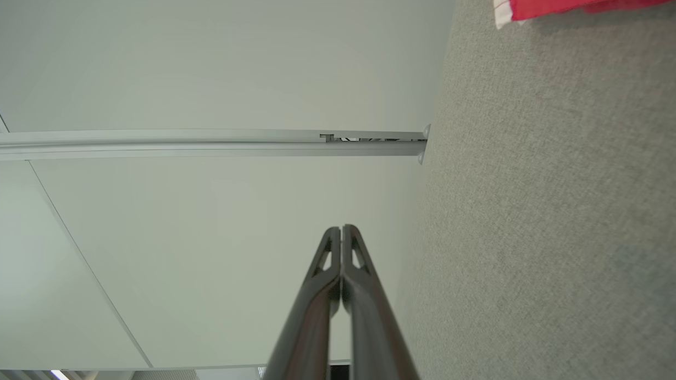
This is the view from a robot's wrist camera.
The distance between the lens and the spot at pixel column 530, row 211 is 0.20 m.
The spot at pixel column 208, row 46 has a depth from the camera of 0.56 m.
The spot at pixel column 608, row 196 sits 0.14 m from the camera.
